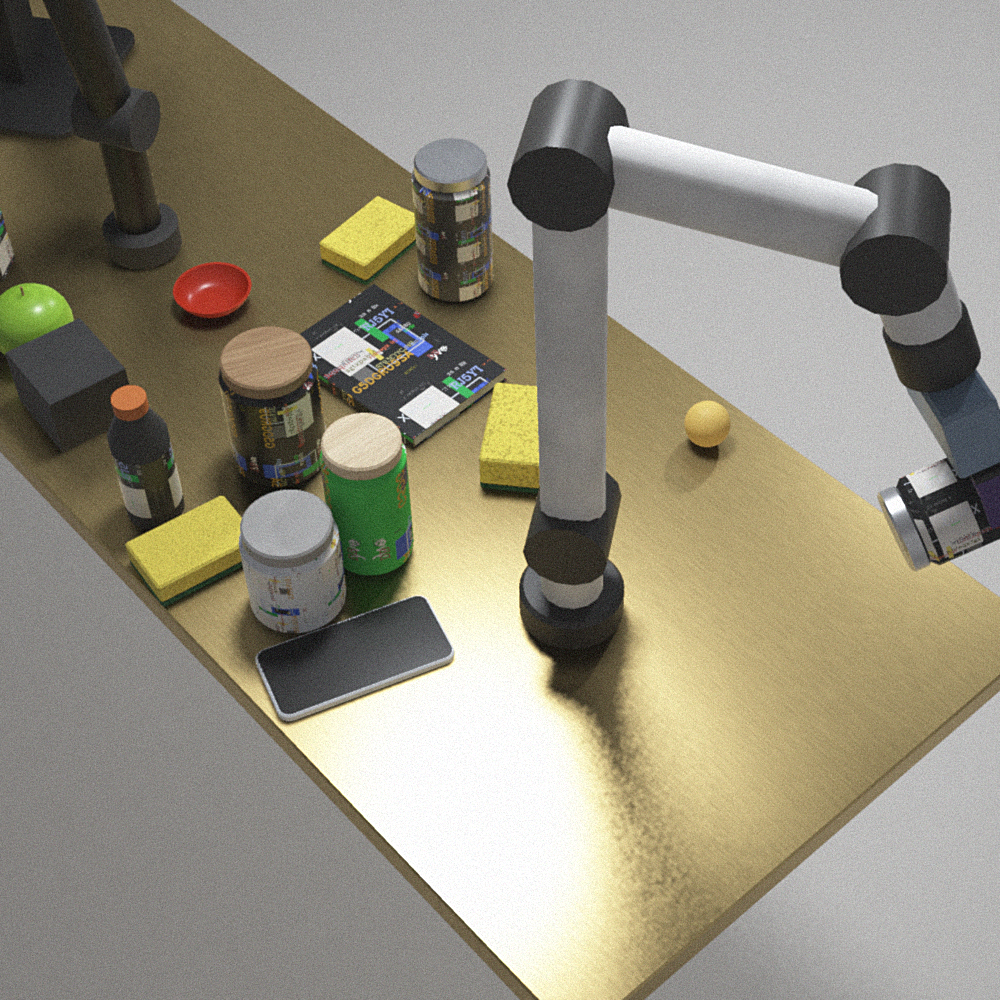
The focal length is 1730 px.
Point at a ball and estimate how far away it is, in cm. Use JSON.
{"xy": [707, 423], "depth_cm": 158.7}
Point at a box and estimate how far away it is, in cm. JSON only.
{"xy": [67, 383], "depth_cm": 160.0}
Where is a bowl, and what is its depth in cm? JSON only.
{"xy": [212, 289], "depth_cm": 177.5}
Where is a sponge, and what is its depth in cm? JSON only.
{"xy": [370, 241], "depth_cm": 178.3}
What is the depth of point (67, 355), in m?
1.625
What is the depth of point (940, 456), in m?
2.869
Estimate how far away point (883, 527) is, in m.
1.548
